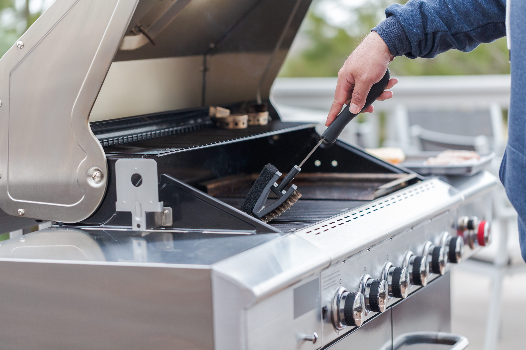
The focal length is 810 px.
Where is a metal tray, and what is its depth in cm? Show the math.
Position in the image: (445, 169)
Opposite edges: (401, 164), (488, 165)
Size in the image = sqrt((488 - 401)**2 + (165 - 164)**2) = 87 px
Actual size ~ 24.2 cm
Depth = focal length * actual size / size in the image = 810 * 24.2 / 87 = 225.3 cm
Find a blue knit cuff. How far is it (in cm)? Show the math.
Position in the image: (393, 36)
Opposite edges: (382, 20), (406, 53)
Size in the image = sqrt((406 - 382)**2 + (53 - 20)**2) = 41 px
Actual size ~ 8.7 cm
Depth = focal length * actual size / size in the image = 810 * 8.7 / 41 = 171.9 cm
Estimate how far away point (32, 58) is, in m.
1.641
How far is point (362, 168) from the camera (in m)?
2.117
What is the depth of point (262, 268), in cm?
142.2
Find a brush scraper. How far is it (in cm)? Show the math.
Position in the image: (273, 173)
Opposite edges: (251, 214), (389, 74)
Size in the image = sqrt((389 - 251)**2 + (214 - 74)**2) = 197 px
Actual size ~ 40.7 cm
Depth = focal length * actual size / size in the image = 810 * 40.7 / 197 = 167.3 cm
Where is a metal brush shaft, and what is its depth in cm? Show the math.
Position in the image: (295, 170)
Opposite edges: (278, 190), (323, 139)
Size in the image = sqrt((323 - 278)**2 + (190 - 139)**2) = 68 px
Actual size ~ 14.2 cm
Depth = focal length * actual size / size in the image = 810 * 14.2 / 68 = 169.1 cm
